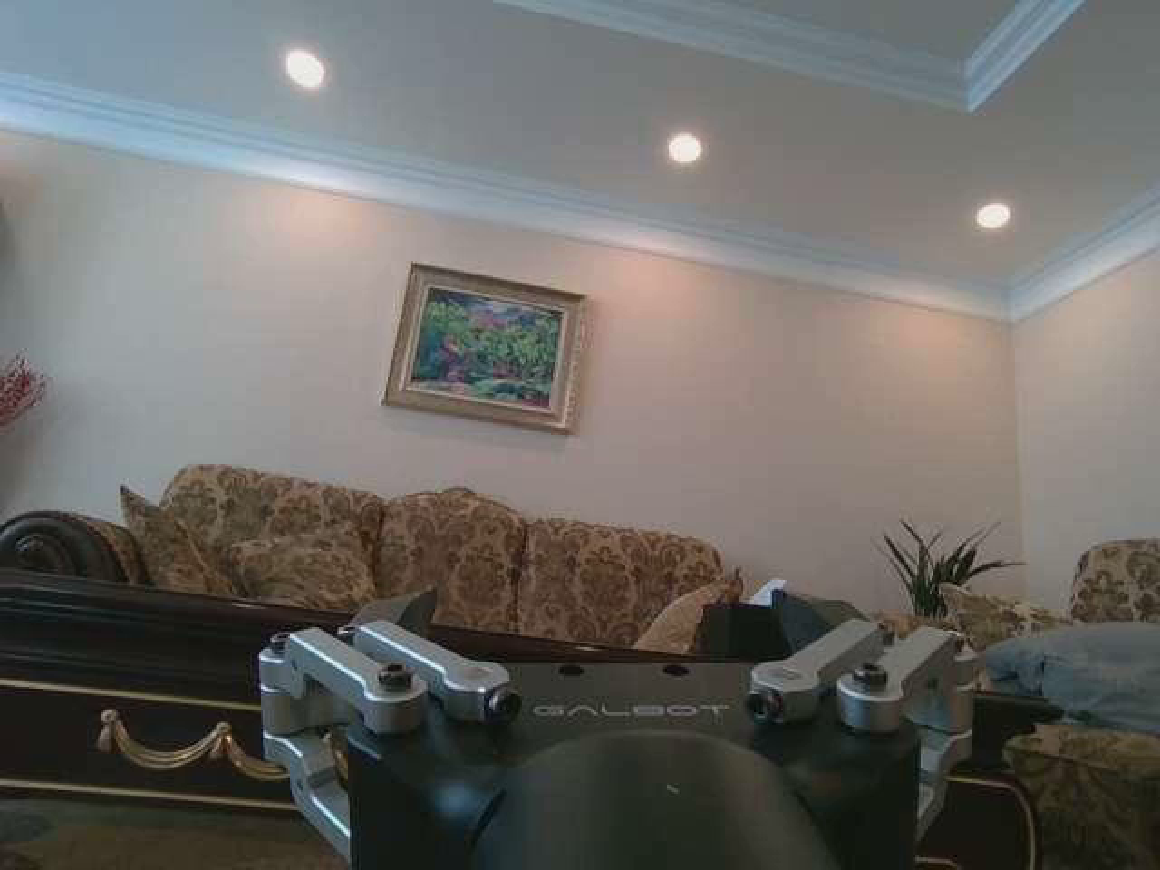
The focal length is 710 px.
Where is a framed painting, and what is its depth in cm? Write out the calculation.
Pixel: (490, 348)
Endpoints: (399, 333), (579, 363)
Apparent size = sqrt((579 - 399)^2 + (363 - 333)^2) = 182 px
Physical size ≈ 81.3 cm
Depth = focal length * physical size / apparent size = 710 * 81.3 / 182 = 317.2 cm
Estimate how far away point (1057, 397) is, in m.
3.333
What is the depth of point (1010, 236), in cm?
336.0
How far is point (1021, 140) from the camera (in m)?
2.764
